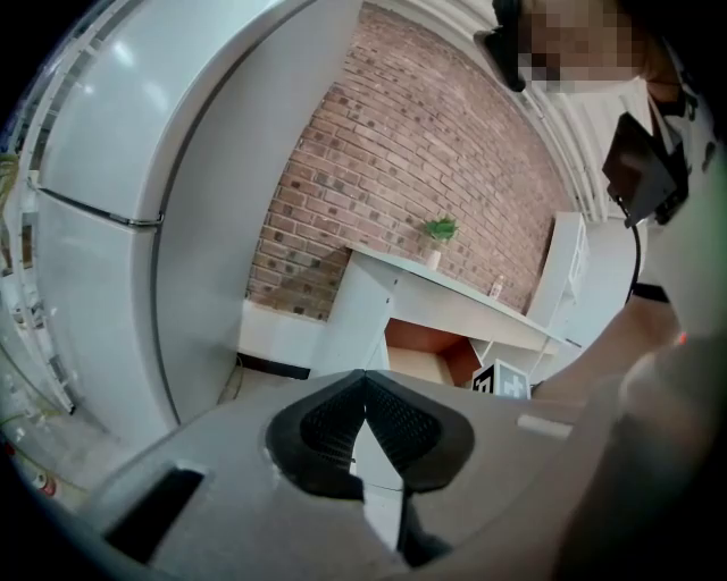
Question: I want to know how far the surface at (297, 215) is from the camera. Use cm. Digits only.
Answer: 67.6

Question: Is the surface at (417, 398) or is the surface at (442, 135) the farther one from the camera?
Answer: surface at (442, 135)

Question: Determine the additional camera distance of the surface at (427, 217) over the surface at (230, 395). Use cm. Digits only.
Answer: 27.7

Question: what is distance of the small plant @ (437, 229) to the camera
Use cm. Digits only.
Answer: 72.4

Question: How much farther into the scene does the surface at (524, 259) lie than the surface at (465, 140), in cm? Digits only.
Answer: 44.1

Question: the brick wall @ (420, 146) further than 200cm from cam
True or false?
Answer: False

